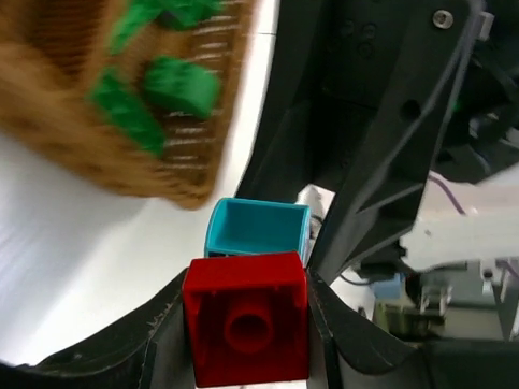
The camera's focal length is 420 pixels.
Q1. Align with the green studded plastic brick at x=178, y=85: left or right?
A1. left

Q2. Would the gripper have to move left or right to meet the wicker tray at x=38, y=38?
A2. left

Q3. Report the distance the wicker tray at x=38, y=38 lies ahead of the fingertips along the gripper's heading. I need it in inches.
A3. about 5.5 inches

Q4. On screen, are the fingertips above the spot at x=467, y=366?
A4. yes

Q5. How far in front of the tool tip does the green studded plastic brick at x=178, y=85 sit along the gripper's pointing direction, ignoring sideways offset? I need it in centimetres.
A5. about 18.9 centimetres

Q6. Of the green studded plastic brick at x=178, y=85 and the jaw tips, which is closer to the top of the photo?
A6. the green studded plastic brick at x=178, y=85

